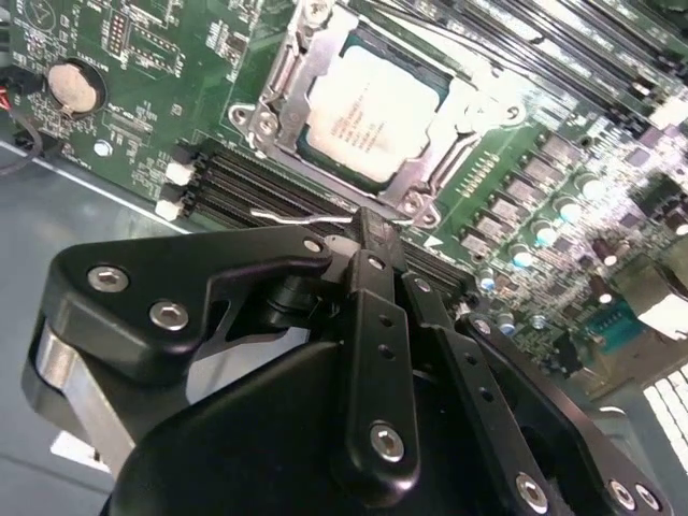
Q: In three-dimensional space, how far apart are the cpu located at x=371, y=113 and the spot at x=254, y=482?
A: Around 139 millimetres, point to point.
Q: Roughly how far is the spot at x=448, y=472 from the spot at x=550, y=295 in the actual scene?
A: Roughly 165 millimetres.
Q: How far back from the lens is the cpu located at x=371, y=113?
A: That's 164 millimetres.
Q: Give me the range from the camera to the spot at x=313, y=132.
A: 172 millimetres from the camera.
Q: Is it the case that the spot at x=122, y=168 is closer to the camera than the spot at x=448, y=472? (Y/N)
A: N
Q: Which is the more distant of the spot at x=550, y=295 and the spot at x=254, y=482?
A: the spot at x=550, y=295
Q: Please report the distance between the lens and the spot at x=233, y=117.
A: The depth is 180 millimetres.
